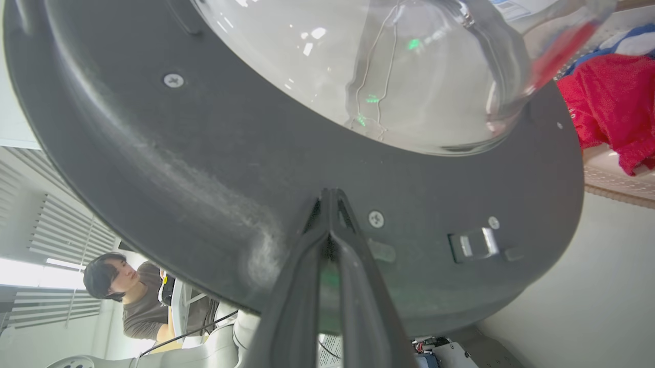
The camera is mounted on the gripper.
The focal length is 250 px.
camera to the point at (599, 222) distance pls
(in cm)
approximately 41 cm
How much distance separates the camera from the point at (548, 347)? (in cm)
approximately 46 cm
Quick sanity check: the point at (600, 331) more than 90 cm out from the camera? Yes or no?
no
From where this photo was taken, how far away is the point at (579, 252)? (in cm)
approximately 43 cm
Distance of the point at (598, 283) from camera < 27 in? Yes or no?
yes
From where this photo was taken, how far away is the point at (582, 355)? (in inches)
approximately 16 in
